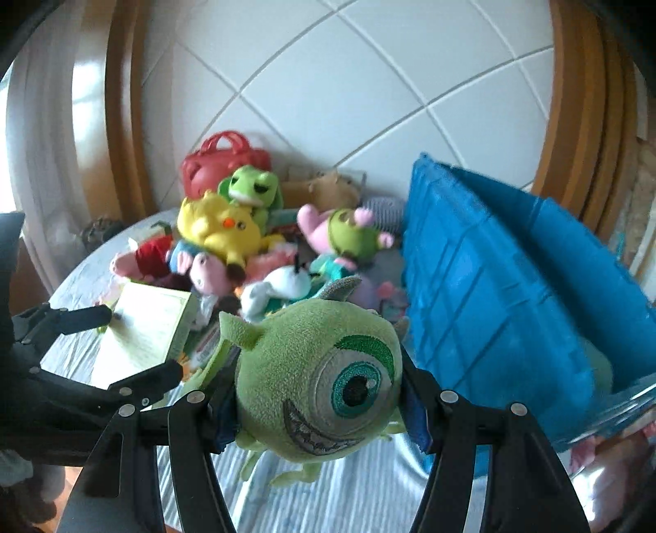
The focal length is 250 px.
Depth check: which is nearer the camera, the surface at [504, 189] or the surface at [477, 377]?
The surface at [477, 377].
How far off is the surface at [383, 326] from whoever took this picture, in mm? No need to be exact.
89 millimetres.
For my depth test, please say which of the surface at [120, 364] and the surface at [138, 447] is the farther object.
The surface at [120, 364].
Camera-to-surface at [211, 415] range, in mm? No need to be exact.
67 millimetres.
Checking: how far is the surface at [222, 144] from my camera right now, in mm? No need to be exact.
721 millimetres.
